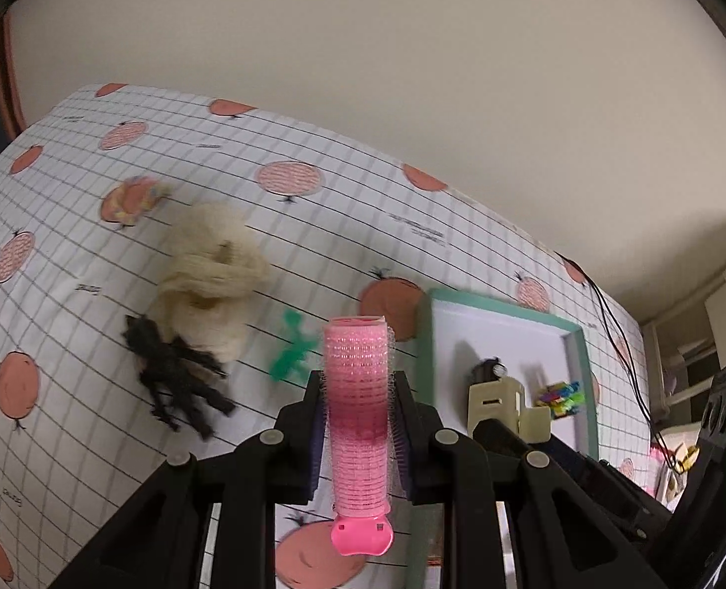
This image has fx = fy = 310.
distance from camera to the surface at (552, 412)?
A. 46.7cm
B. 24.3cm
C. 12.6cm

B.

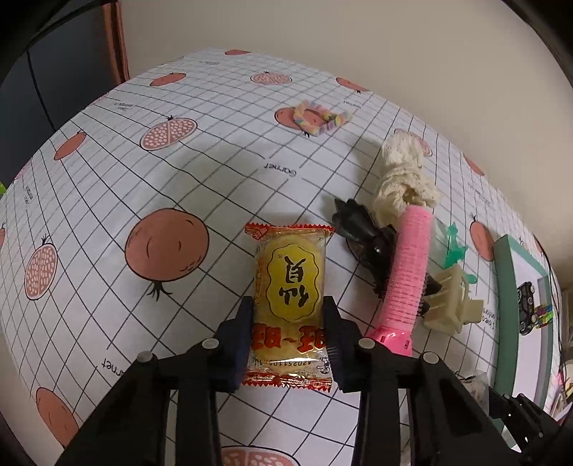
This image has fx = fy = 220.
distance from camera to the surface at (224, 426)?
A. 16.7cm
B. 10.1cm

B.

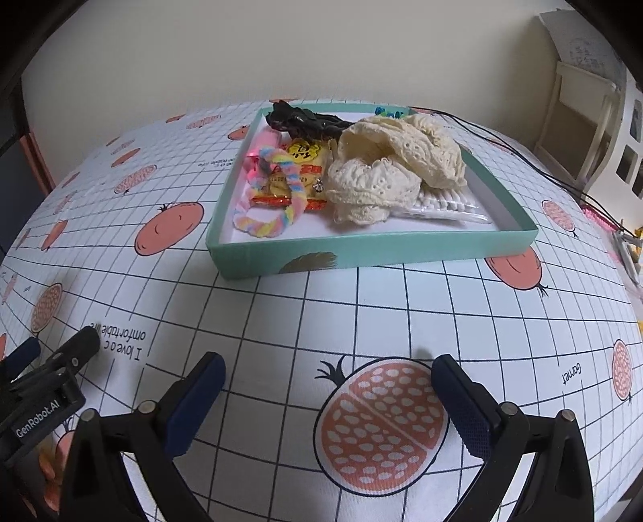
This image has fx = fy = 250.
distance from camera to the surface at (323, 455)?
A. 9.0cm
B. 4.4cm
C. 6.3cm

A.

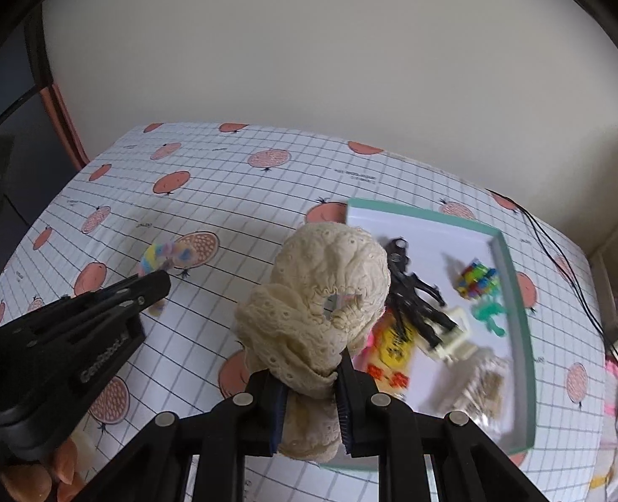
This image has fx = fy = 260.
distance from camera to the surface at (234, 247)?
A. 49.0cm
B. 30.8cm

B.

